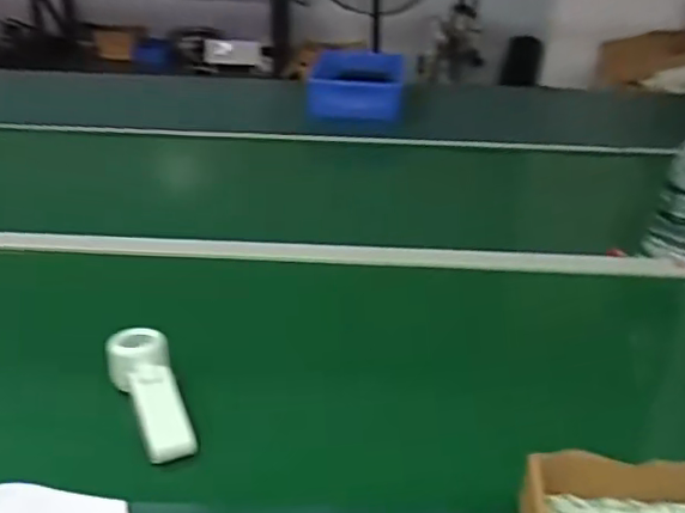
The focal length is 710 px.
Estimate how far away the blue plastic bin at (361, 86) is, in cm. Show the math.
Endpoints: (306, 88), (403, 87)
True size: about 23.2 cm
Apparent size = sqrt((403 - 306)^2 + (88 - 87)^2) = 97 px
Distance from the camera = focal length * true size / apparent size = 710 * 23.2 / 97 = 169.8 cm
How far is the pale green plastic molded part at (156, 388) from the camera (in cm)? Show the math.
Endpoints: (128, 328), (169, 462)
True size: about 14.1 cm
Apparent size = sqrt((169 - 128)^2 + (462 - 328)^2) = 140 px
Distance from the camera = focal length * true size / apparent size = 710 * 14.1 / 140 = 71.5 cm
